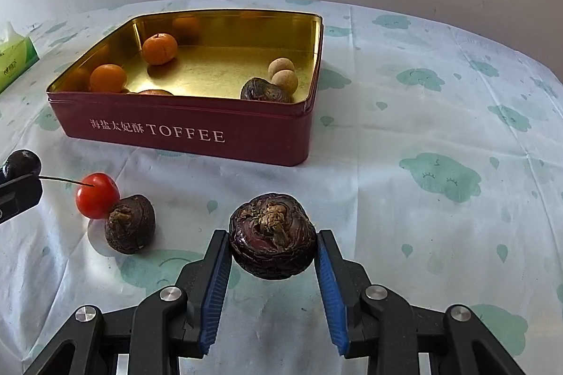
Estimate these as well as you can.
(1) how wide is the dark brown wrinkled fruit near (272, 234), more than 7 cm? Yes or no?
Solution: No
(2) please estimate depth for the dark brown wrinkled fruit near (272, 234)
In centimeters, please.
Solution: 10.8 cm
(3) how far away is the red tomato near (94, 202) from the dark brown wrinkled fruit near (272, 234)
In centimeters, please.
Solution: 12.1 cm
